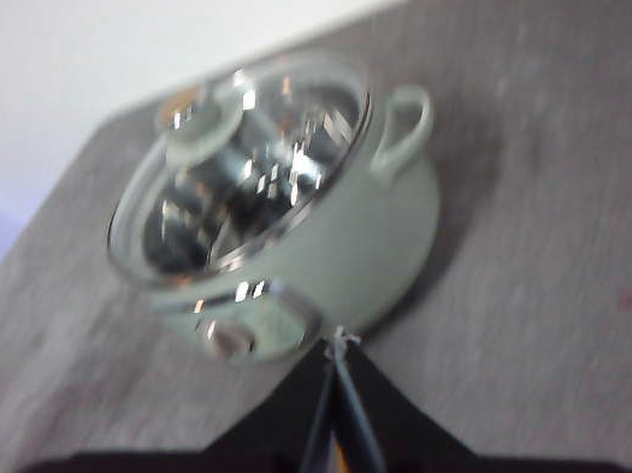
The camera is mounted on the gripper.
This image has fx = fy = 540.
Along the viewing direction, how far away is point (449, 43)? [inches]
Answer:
23.2 inches.
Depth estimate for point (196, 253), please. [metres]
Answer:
0.494 metres.
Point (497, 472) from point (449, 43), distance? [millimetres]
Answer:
595 millimetres.
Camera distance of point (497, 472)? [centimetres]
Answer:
5.5 centimetres.
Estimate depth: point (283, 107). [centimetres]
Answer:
47.3 centimetres.
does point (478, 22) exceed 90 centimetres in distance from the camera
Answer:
No.
